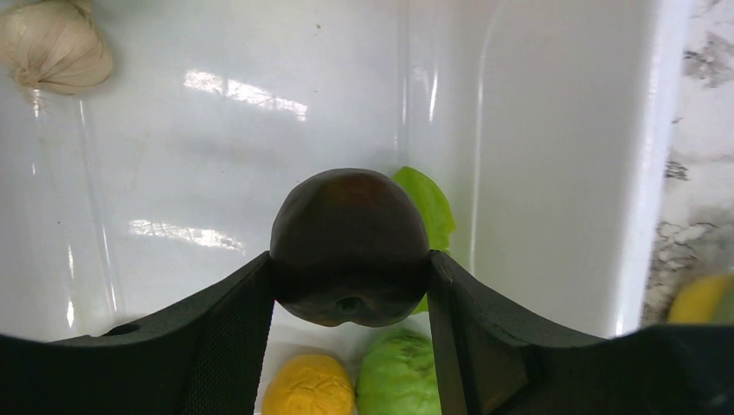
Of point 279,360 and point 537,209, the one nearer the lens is point 537,209.
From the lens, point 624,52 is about 14.1 cm away.
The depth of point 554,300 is 18.4 cm.
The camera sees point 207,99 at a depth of 23.0 cm.
